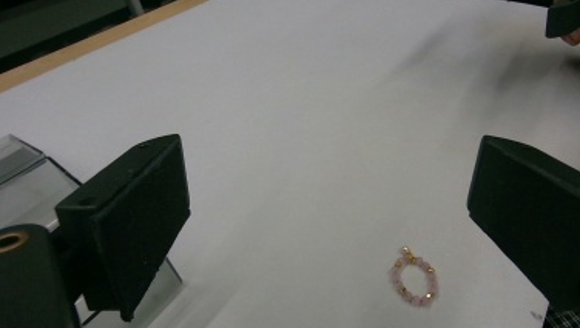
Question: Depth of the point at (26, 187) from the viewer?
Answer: 218 millimetres

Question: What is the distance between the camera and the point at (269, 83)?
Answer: 349 millimetres

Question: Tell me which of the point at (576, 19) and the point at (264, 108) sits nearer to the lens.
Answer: The point at (576, 19)

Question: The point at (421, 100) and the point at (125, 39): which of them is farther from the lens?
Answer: The point at (125, 39)

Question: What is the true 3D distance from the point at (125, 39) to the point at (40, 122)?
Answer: 182 millimetres

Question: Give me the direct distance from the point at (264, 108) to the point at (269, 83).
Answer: 43 millimetres

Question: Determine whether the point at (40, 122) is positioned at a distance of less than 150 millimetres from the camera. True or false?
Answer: False

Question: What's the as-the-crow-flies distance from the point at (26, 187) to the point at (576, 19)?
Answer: 365 millimetres

